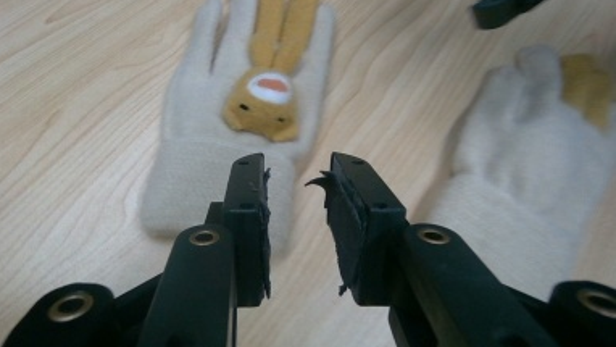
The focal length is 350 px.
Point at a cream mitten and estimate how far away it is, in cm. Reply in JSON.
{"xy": [516, 202], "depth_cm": 18.6}
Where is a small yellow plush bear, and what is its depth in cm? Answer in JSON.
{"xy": [260, 108], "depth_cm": 18.9}
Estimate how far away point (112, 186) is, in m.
0.193
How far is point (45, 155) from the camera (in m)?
0.196
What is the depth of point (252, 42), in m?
0.228
